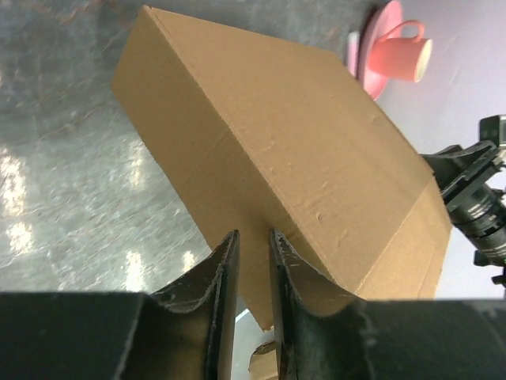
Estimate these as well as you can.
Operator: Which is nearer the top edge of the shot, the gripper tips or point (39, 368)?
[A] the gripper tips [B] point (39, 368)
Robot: [A] the gripper tips
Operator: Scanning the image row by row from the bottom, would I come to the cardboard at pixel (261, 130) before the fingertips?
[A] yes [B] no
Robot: [B] no
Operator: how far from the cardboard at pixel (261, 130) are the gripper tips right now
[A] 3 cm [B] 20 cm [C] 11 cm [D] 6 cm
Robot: [D] 6 cm
